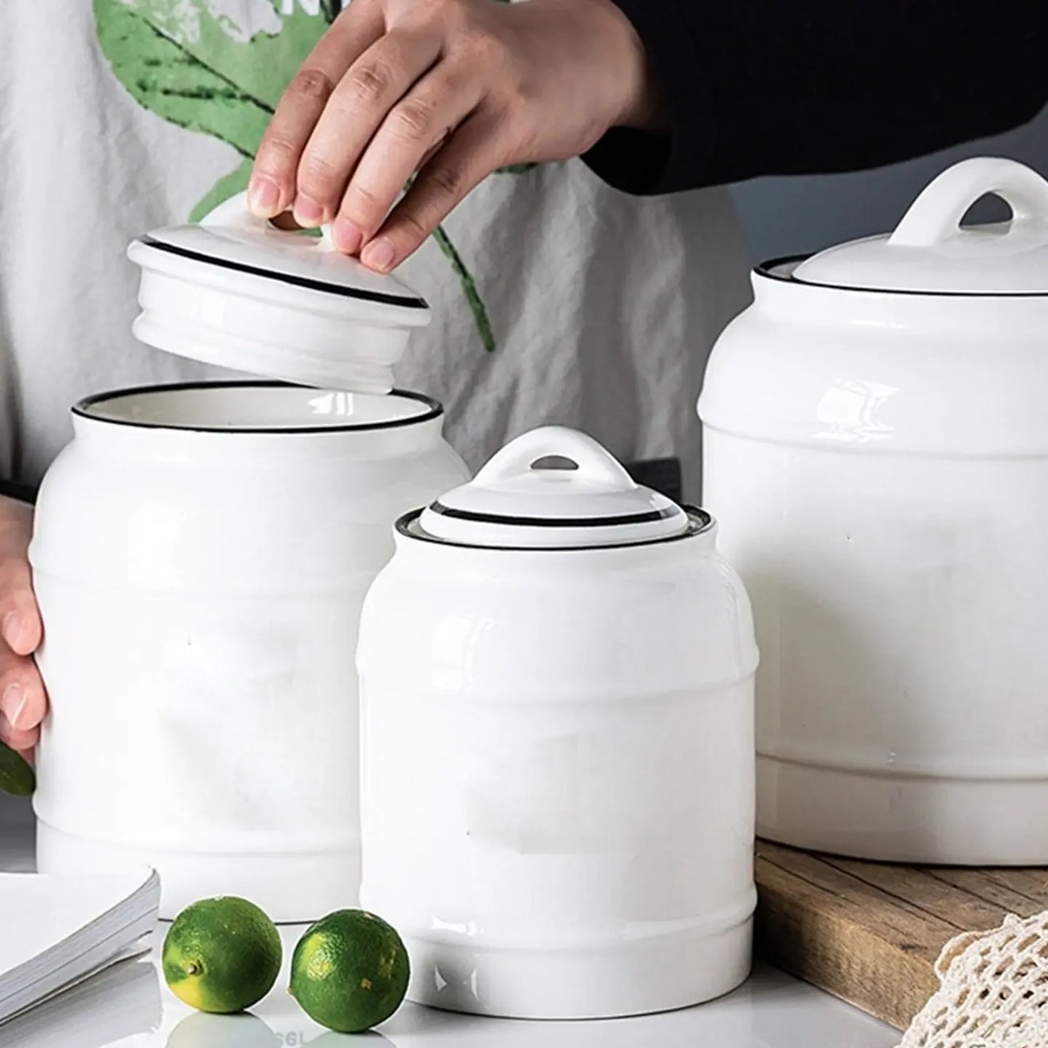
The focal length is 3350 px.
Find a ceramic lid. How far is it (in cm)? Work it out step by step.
Pixel: (272, 303)
Edge pixels: (131, 257), (407, 338)
Size in the image = sqrt((407 - 131)**2 + (338 - 257)**2) = 288 px
Physical size ~ 9.2 cm
Depth = focal length * physical size / size in the image = 3350 * 9.2 / 288 = 107.0 cm
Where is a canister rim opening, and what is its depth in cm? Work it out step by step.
Pixel: (280, 424)
Edge pixels: (75, 407), (440, 410)
Size in the image = sqrt((440 - 75)**2 + (410 - 407)**2) = 365 px
Physical size ~ 12.7 cm
Depth = focal length * physical size / size in the image = 3350 * 12.7 / 365 = 116.6 cm
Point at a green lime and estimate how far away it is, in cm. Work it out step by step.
Pixel: (350, 971)
Edge pixels: (327, 1027), (372, 915)
Size in the image = sqrt((372 - 327)**2 + (1027 - 915)**2) = 121 px
Physical size ~ 3.6 cm
Depth = focal length * physical size / size in the image = 3350 * 3.6 / 121 = 99.7 cm
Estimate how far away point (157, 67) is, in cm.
138.7
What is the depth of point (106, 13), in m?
1.38
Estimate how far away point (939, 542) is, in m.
1.09
